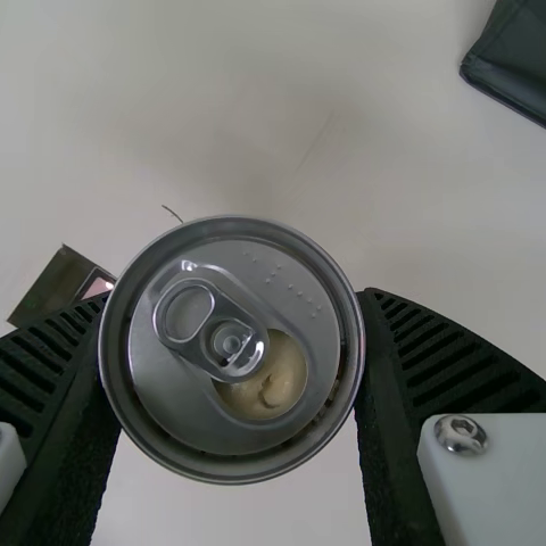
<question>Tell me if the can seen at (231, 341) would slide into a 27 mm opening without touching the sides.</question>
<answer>No.</answer>
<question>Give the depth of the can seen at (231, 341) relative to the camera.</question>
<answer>9.1 cm.</answer>
